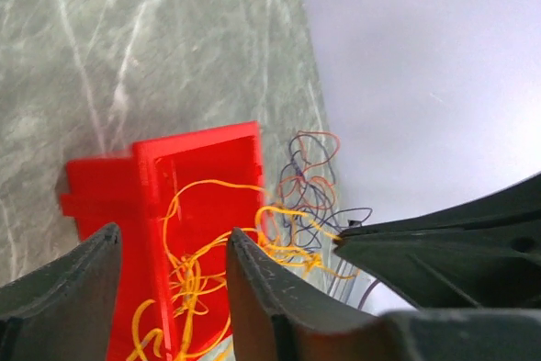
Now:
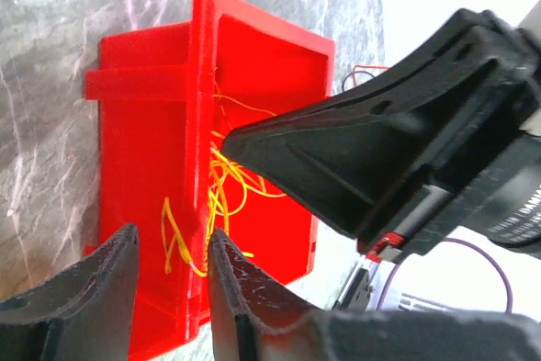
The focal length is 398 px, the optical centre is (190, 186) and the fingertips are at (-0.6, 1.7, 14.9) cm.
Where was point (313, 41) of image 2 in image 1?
[239, 132]
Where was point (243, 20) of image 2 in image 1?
[174, 152]
